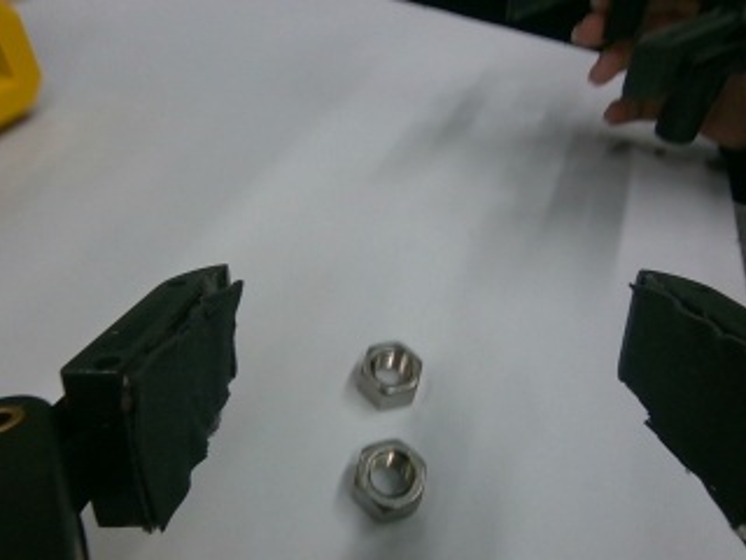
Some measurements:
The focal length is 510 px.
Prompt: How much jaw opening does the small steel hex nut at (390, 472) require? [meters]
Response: 0.021 m.

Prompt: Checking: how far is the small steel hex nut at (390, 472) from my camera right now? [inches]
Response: 6.4 in.

